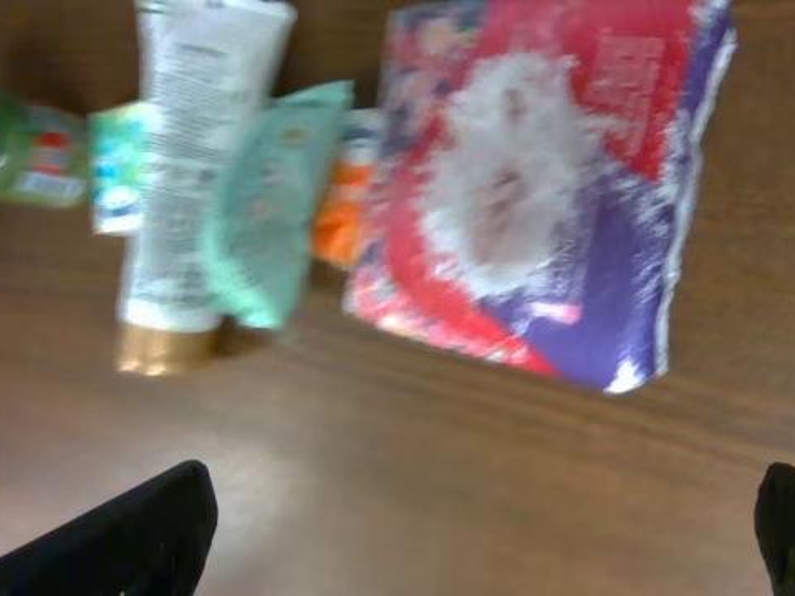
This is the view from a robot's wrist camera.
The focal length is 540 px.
If the green-lidded jar should be pushed toward the teal pouch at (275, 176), do the fingers go on its left or right side in the camera image? Left
Put a dot at the midpoint of the green-lidded jar and the teal pouch: is the teal pouch to the dot's right or left? Right
